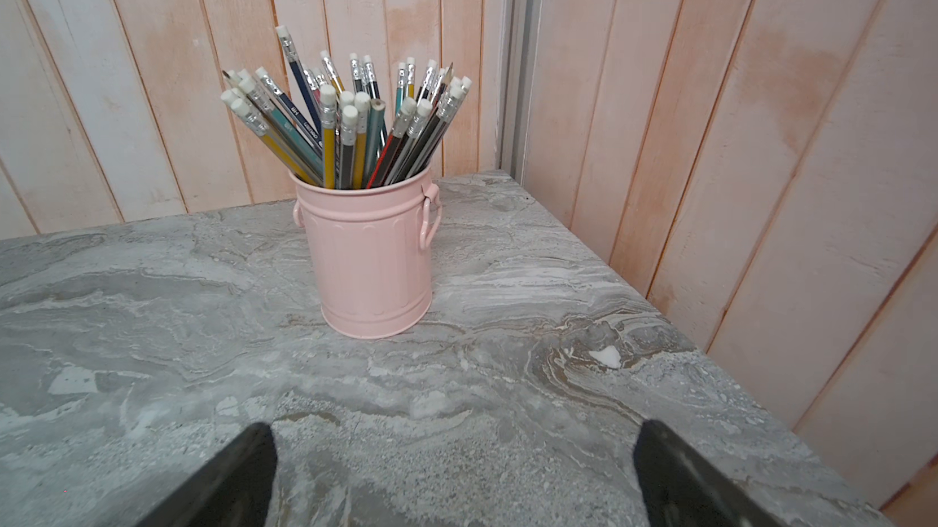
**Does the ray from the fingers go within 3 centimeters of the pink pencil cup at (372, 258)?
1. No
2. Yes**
1

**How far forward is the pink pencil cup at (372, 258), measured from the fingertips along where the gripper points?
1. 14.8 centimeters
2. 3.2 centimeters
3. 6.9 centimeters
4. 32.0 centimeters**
1

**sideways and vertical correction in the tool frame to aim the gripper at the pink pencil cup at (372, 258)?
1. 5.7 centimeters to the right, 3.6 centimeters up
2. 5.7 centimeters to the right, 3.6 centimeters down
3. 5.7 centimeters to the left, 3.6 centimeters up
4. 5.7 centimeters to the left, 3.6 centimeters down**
4

